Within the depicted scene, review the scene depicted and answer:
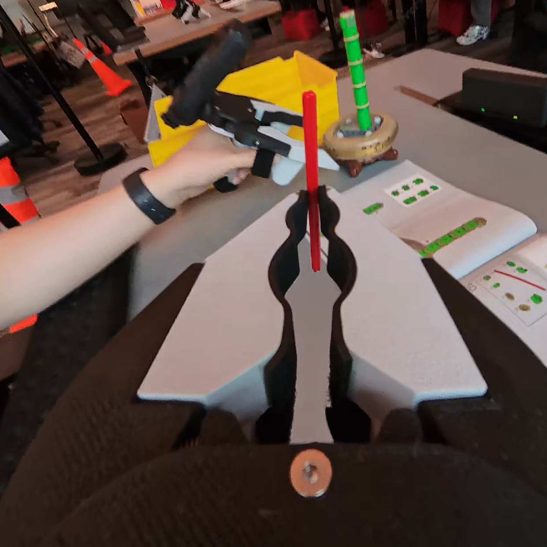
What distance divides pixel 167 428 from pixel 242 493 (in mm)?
19

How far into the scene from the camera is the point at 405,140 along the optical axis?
1.570 feet

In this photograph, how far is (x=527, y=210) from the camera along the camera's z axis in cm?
31.9

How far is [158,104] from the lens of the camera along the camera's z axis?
2.077 feet

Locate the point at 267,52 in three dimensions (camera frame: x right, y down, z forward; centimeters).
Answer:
(-5.9, -281.6, 416.8)

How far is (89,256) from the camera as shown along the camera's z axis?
1.362 feet

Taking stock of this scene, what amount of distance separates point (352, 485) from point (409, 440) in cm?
1.3

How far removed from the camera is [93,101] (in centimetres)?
481.7

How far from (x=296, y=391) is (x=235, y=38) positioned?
31.7cm

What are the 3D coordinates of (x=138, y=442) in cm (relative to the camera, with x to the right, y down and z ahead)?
(-2.1, 2.6, 6.5)

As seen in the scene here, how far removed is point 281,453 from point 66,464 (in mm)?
33

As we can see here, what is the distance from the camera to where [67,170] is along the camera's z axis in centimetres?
306.6

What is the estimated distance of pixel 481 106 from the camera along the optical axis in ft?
1.476

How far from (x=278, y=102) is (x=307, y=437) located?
414 millimetres

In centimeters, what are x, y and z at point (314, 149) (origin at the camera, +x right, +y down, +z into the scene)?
(1.6, -4.7, 12.6)

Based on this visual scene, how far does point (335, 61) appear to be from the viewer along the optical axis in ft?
9.595

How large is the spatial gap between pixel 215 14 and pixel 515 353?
215.1 centimetres

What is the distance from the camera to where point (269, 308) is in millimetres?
84
